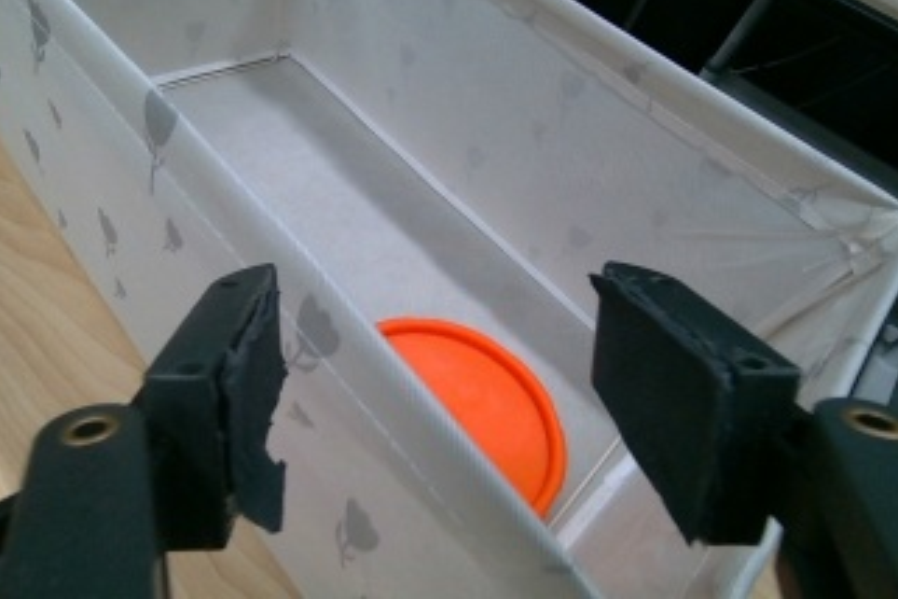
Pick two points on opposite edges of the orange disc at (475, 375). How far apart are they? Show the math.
True size ≈ 12.0 cm
Opposite edges: (428, 320), (564, 477)
Size in the image = √((564 - 428)² + (477 - 320)²) = 208 px
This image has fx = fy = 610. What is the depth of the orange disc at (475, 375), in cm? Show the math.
Depth = focal length × true size / size in the image = 610 × 12.0 / 208 = 35.2 cm
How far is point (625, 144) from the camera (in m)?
0.382
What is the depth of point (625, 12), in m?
1.917
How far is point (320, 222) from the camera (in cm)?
45.3
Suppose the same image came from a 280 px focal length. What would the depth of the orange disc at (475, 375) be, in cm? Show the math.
Depth = focal length × true size / size in the image = 280 × 12.0 / 208 = 16.2 cm
